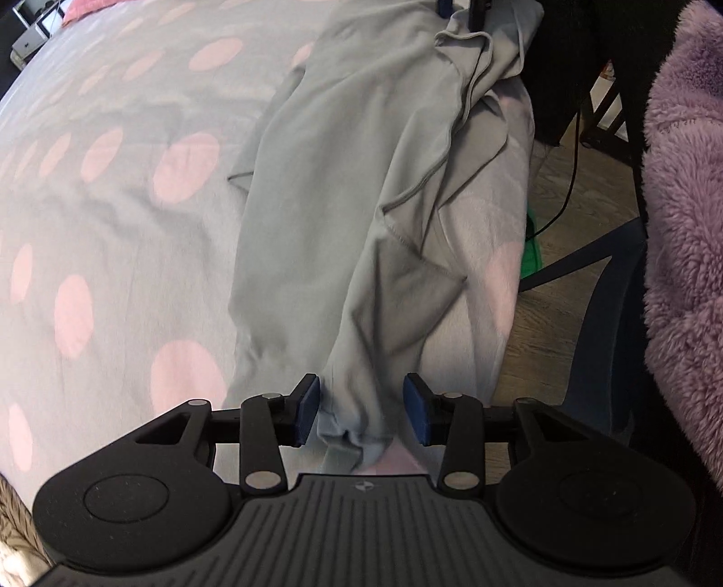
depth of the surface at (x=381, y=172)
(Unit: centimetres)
21 cm.
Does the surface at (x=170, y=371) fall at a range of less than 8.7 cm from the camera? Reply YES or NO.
NO.
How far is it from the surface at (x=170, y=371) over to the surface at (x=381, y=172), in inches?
8 in.
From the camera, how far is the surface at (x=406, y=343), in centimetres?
18 cm.
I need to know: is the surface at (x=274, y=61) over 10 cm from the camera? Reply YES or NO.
YES.
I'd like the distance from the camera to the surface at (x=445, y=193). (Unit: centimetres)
21 cm.
